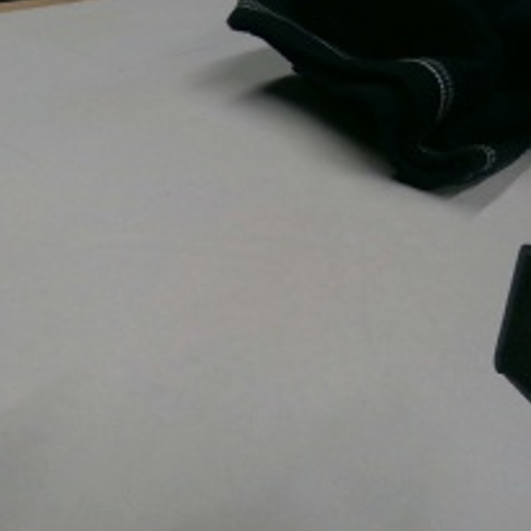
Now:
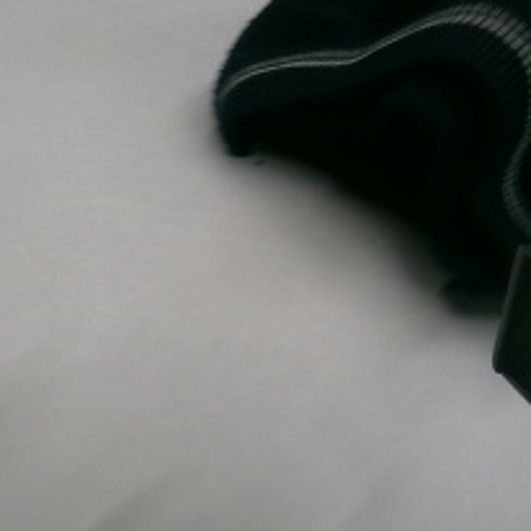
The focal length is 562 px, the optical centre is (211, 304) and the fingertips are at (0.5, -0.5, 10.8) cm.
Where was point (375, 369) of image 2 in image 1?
[383, 376]
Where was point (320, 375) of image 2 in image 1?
[333, 381]
